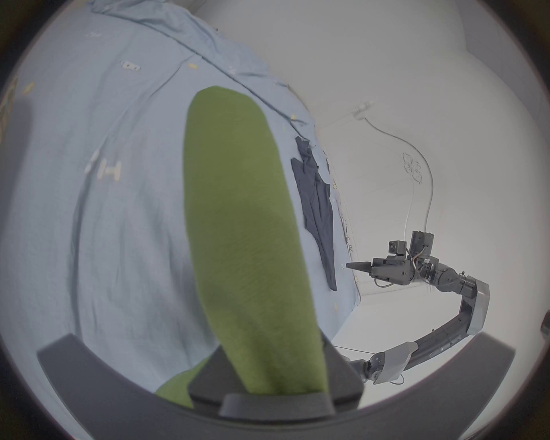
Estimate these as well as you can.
> Going by depth from the camera, is pixel x=167, y=169 the nearer one relative to pixel x=355, y=237? Yes or no?
Yes
> Going by depth from the camera, is pixel x=326, y=134 the nearer one relative to pixel x=320, y=261? Yes or no?
No
> Going by depth from the camera, is pixel x=207, y=336 the nearer one relative to pixel x=172, y=150? Yes or no?
Yes
> Depth reading at pixel x=368, y=298? Round it.
About 28 inches
> how far pixel x=320, y=261 from pixel x=172, y=150
Round it.
About 20 inches
